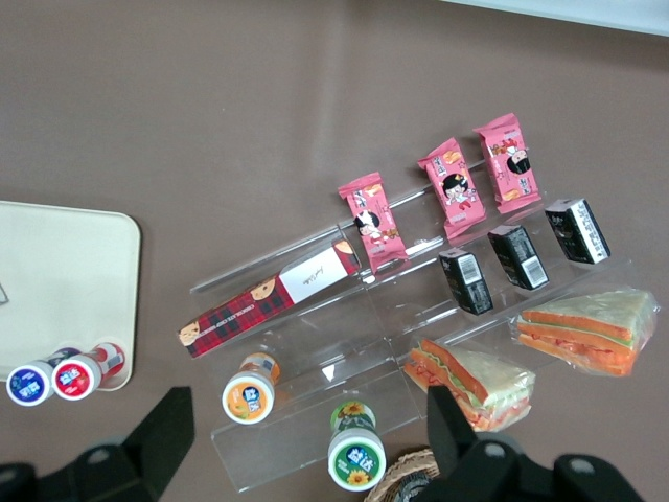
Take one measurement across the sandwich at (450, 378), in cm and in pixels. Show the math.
True size ≈ 14.4 cm
Opposite edges: (407, 360), (528, 411)
Size in pixels = √((528 − 407)² + (411 − 360)²) = 131 px
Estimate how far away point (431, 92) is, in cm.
58.0
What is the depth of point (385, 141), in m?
0.585
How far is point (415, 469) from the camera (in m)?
0.571
